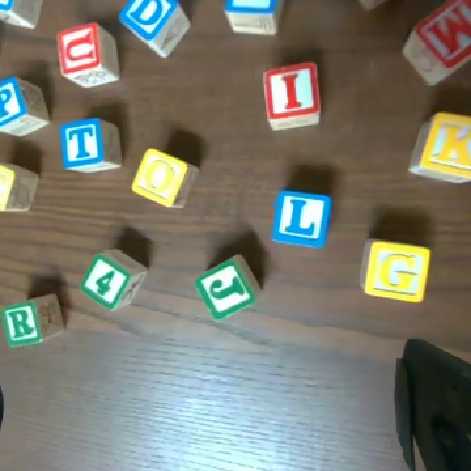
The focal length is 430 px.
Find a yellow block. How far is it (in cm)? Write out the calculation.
Location: (398, 261)
Edge pixels: (392, 299), (400, 243)
Size in the image = √((400 − 392)² + (299 − 243)²) = 57 px
Real size ≈ 3.1 cm
Distance = focal length × real size ÷ size in the image = 430 × 3.1 ÷ 57 = 23.4 cm
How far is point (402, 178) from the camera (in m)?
0.257
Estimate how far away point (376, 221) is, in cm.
26.2
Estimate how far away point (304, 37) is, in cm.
27.0
